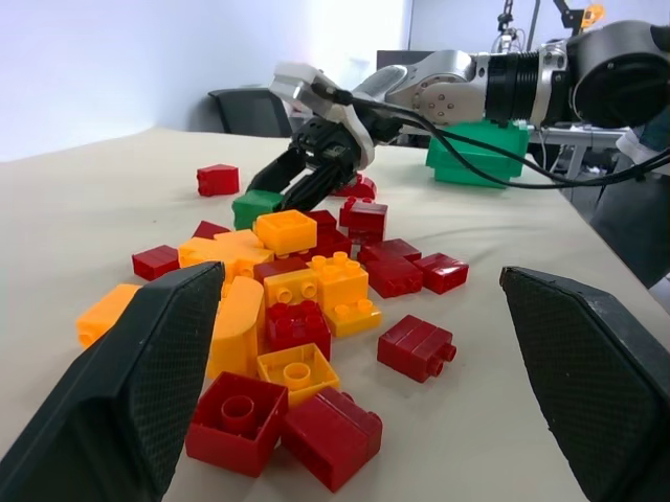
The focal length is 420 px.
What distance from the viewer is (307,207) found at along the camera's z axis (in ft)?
1.221

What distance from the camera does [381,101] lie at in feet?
1.185

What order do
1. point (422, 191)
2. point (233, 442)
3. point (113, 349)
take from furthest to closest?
point (422, 191), point (233, 442), point (113, 349)

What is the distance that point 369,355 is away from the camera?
0.800 feet

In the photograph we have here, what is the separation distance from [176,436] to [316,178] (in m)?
0.310

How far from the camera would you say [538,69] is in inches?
13.37

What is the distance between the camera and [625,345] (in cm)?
6.4

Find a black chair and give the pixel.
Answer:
(250, 109)

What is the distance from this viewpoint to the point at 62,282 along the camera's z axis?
1.005ft

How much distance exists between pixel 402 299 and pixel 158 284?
238mm

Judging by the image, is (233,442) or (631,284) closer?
(233,442)

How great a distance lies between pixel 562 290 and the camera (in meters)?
0.079

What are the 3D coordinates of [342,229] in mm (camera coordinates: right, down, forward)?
(8, -22, 388)

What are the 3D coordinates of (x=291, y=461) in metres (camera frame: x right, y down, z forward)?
(-0.018, 0.086, 0.168)

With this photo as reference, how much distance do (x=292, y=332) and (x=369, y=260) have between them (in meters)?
0.126

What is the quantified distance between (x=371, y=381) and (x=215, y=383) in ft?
0.282

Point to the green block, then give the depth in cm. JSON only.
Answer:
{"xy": [254, 204], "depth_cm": 35.9}

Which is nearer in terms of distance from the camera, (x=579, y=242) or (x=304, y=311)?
(x=304, y=311)

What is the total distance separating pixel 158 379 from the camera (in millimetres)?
67
